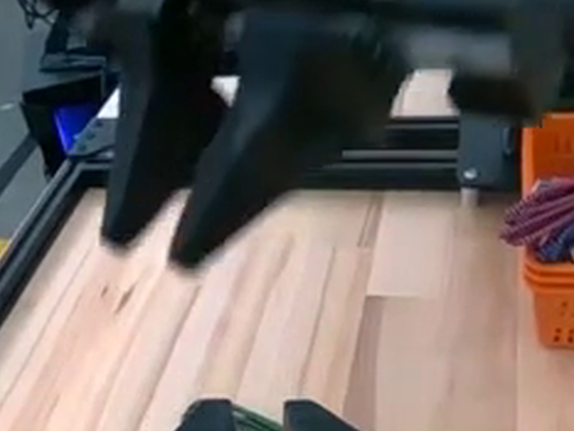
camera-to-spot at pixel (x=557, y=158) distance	54.5 cm.
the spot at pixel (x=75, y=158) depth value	68.1 cm.
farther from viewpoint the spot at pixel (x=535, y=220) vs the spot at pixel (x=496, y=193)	The spot at pixel (x=496, y=193).
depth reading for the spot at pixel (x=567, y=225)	43.7 cm.
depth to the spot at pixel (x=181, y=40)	26.7 cm.
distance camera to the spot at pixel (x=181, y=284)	55.8 cm.
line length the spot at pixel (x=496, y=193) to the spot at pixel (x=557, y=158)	6.4 cm.
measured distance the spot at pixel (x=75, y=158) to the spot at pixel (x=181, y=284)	19.1 cm.
